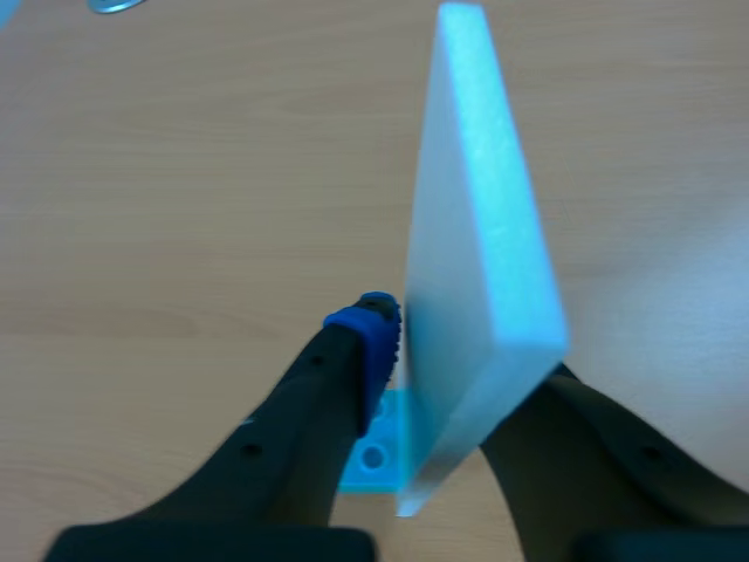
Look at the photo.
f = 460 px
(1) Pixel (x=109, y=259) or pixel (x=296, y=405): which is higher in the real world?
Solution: Of pixel (x=109, y=259) and pixel (x=296, y=405), pixel (x=296, y=405) is higher.
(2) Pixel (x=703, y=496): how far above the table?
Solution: Pixel (x=703, y=496) is 10.0cm above the table.
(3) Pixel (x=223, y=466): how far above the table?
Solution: Measured up from the table, pixel (x=223, y=466) is at 10.7cm.
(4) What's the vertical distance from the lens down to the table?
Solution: The lens's height over the table is 18.5cm.
